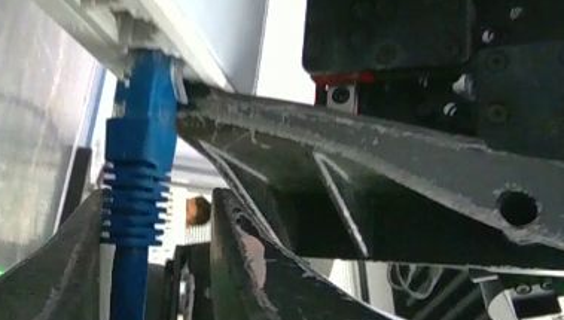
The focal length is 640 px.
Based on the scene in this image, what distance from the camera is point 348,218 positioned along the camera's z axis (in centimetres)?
16.8

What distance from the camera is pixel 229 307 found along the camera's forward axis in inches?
3.72

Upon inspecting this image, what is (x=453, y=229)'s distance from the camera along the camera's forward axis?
17.4cm

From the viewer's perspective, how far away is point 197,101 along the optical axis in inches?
5.01

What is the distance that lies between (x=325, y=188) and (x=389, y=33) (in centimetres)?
5.8

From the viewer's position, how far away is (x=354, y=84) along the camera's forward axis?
0.688 feet

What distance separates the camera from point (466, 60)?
19.2 centimetres

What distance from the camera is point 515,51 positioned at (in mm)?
186

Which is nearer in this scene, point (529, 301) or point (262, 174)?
point (262, 174)

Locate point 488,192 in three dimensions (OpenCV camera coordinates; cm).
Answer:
(4.3, 0.7, 14.8)

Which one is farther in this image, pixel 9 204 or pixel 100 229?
pixel 9 204

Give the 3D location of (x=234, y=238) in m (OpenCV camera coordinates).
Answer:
(-0.008, 0.013, 0.108)

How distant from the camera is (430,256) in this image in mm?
174

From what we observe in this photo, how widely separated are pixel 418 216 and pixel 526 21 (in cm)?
7.2

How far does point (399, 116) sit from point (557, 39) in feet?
0.16

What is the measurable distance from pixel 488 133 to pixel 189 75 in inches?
3.70

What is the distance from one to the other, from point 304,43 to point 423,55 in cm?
3.7

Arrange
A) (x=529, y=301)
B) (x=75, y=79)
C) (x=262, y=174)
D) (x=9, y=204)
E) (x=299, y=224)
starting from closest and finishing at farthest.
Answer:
1. (x=262, y=174)
2. (x=299, y=224)
3. (x=9, y=204)
4. (x=529, y=301)
5. (x=75, y=79)

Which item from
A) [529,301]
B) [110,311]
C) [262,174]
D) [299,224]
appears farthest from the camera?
[529,301]

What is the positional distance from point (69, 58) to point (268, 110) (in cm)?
20.2

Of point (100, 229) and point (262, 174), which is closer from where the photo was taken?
point (100, 229)

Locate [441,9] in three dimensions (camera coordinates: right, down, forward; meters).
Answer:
(0.046, -0.045, 0.197)

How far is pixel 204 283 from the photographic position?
0.39 metres
